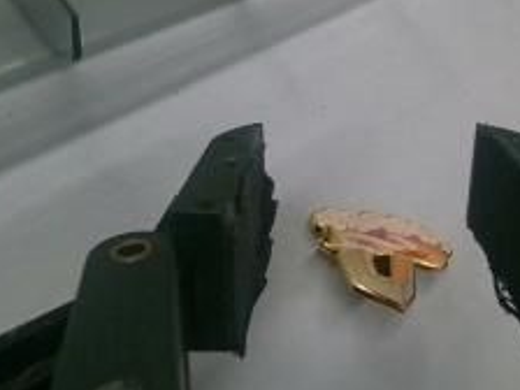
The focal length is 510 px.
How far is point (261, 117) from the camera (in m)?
0.146
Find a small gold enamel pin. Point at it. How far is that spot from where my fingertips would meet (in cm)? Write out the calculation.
Where the fingertips would meet: pixel (363, 167), depth ≈ 11.2 cm
Small gold enamel pin: pixel (377, 244), depth ≈ 12.8 cm
Forward = object depth - fingertip depth = 12.8 - 11.2 = 1.6 cm
Right of the fingertips ≈ 0.5 cm
Down from the fingertips ≈ 2.0 cm
Total distance = sqrt(forward^2 + right^2 + down^2) = sqrt(1.6^2 + 0.5^2 + 2.0^2) = 2.6 cm
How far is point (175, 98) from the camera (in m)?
0.139
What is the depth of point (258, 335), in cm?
11.6
